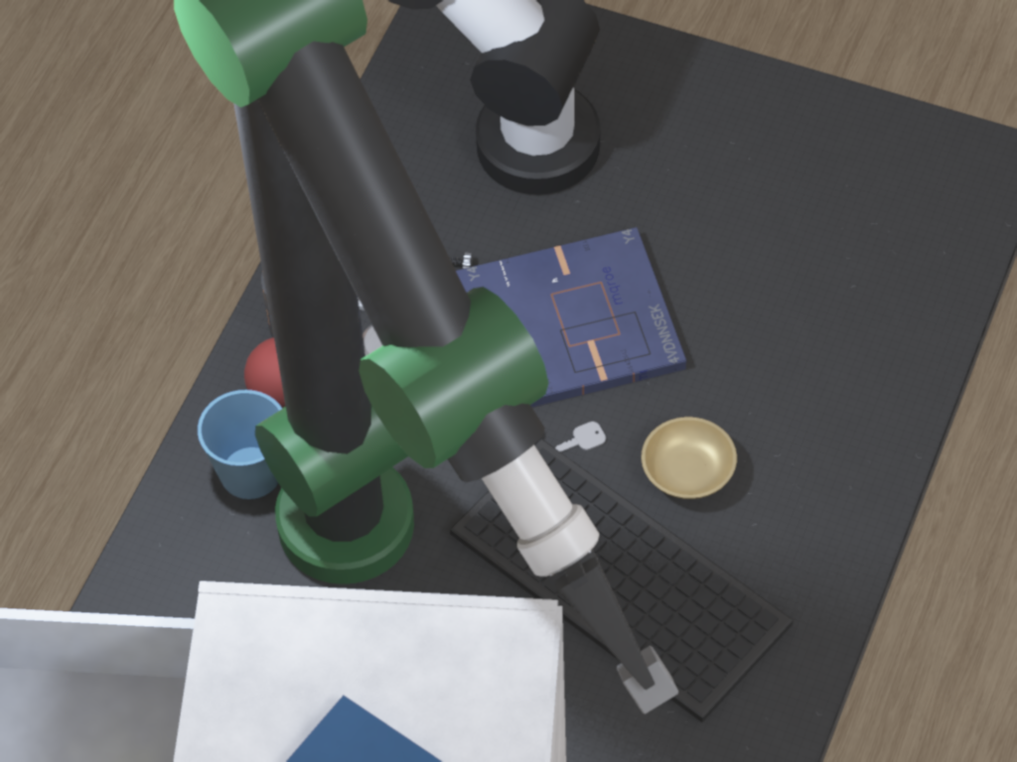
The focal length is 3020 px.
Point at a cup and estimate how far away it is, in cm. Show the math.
Position in the image: (237, 442)
Opposite edges: (235, 495), (241, 390)
Size in pixels = sqrt((241 - 235)**2 + (495 - 390)**2) = 105 px
Real size ~ 9.9 cm
Distance = focal length * real size / size in pixels = 3020 * 9.9 / 105 = 284.7 cm
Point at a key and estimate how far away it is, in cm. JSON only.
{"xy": [585, 438], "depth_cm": 285.3}
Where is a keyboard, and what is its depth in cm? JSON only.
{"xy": [648, 585], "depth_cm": 275.1}
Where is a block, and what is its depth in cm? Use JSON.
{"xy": [659, 679], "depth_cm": 229.3}
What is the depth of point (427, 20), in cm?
314.2
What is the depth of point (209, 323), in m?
3.867
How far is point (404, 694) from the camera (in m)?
2.188
